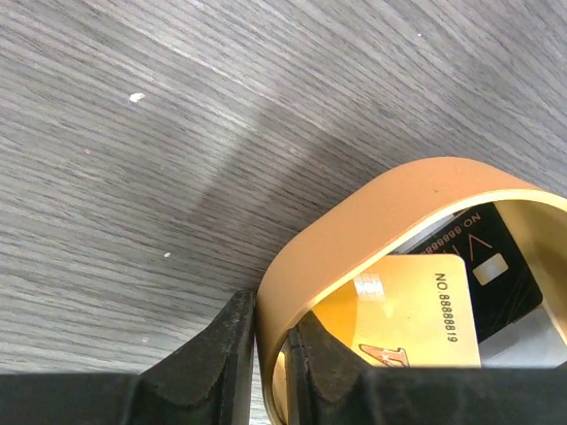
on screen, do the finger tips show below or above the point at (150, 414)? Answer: Above.
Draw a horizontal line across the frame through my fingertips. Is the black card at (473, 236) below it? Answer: No.
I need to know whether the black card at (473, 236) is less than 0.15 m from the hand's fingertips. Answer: Yes.
